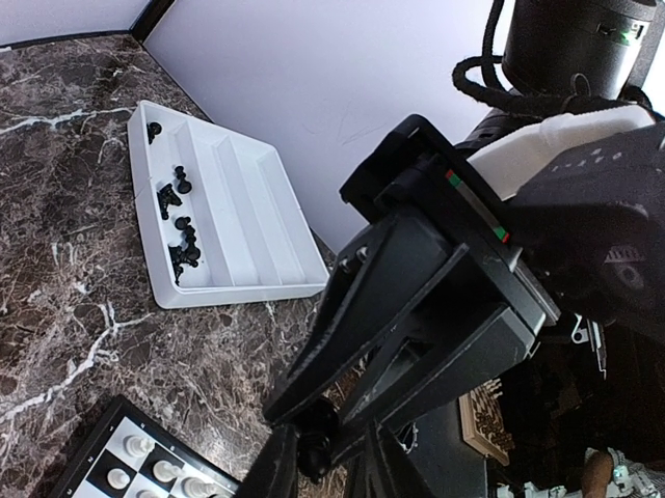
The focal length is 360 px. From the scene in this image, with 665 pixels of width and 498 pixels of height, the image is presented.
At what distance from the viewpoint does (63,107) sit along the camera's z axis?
0.331 metres

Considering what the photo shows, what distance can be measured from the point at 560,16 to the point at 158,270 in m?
0.358

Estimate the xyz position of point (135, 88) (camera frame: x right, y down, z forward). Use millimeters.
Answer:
(-286, -246, 452)

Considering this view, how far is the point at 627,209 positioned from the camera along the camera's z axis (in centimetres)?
4.0

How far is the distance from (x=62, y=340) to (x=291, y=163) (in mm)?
517

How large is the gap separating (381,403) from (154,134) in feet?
1.493

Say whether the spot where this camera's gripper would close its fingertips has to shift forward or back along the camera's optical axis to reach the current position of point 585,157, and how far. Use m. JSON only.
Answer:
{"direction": "back", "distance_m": 0.037}

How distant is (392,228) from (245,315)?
1.141ft

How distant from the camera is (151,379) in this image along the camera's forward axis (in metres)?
0.283

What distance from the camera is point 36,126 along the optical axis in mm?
291

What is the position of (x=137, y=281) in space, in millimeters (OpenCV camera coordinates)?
(-186, 31, 323)

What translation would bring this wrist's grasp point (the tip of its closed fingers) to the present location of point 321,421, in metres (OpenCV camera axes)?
(-0.003, 0.000, 0.012)

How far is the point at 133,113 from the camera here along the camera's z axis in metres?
0.396

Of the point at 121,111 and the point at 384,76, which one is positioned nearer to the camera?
the point at 121,111

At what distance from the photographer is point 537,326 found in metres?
0.103

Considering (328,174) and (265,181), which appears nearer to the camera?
(265,181)

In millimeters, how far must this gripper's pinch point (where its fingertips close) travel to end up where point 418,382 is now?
30

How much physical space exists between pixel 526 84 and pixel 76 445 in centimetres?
35.7

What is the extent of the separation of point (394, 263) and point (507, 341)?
4.5cm

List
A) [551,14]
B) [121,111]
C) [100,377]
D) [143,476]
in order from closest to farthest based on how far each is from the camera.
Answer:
1. [551,14]
2. [143,476]
3. [100,377]
4. [121,111]

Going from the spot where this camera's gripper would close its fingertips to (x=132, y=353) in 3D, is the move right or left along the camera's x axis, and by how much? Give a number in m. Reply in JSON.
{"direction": "left", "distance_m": 0.175}

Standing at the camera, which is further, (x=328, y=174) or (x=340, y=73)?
(x=328, y=174)

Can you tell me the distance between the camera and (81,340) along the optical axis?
0.248m

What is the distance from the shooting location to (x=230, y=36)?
557 mm

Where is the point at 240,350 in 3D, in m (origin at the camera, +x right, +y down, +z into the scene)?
(-0.093, 0.112, 0.384)

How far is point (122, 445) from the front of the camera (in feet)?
0.707

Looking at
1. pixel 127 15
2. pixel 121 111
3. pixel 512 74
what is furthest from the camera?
pixel 127 15
